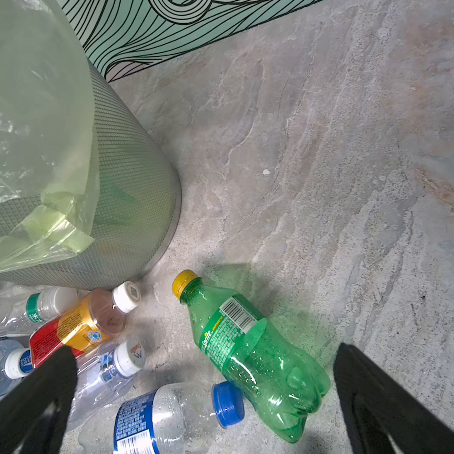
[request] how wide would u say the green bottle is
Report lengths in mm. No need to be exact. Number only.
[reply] 59
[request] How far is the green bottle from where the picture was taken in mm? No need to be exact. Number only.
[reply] 231
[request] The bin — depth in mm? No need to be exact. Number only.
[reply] 281
